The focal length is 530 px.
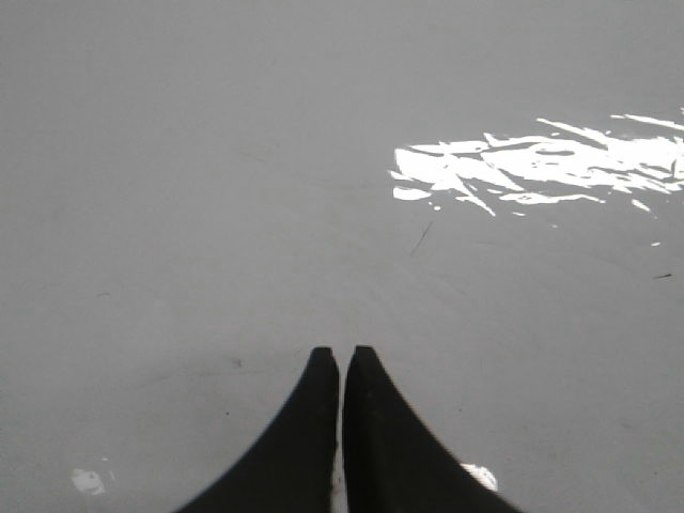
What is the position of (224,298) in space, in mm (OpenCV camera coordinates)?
(-45, 24, 202)

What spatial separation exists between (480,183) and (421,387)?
86mm

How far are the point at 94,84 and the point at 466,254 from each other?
0.18m

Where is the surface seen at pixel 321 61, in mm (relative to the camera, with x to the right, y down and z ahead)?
(-10, -79, 239)

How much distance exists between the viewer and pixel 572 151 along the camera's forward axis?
22.1 cm

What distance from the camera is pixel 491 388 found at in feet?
0.60

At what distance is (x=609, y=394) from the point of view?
0.18 m

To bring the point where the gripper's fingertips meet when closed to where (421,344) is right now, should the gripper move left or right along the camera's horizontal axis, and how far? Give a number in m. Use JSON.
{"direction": "right", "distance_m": 0.029}

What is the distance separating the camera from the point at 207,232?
21.2cm

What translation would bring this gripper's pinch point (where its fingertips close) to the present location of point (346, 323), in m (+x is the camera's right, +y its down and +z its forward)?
(0.002, 0.000, 0.079)

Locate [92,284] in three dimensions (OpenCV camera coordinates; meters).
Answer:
(-0.097, 0.019, 0.206)

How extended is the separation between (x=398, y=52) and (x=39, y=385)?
198mm

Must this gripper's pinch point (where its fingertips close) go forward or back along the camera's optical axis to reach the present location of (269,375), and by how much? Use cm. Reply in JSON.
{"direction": "forward", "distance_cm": 7.4}

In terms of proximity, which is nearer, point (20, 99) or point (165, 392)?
point (165, 392)

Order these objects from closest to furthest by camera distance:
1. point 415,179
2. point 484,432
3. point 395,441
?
point 395,441
point 484,432
point 415,179

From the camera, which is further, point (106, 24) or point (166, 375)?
point (106, 24)

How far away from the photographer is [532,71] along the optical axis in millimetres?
234

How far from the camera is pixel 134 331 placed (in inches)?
7.81

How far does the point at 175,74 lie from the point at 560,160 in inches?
6.77

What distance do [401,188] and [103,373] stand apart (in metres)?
0.13

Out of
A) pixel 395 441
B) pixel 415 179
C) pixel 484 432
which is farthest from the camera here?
pixel 415 179

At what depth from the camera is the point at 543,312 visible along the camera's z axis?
0.635 ft

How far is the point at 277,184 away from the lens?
0.715 ft

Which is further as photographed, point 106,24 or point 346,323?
point 106,24

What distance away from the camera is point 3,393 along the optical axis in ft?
0.63

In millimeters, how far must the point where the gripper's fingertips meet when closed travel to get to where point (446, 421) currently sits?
78

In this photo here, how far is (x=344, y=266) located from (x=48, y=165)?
0.14 meters
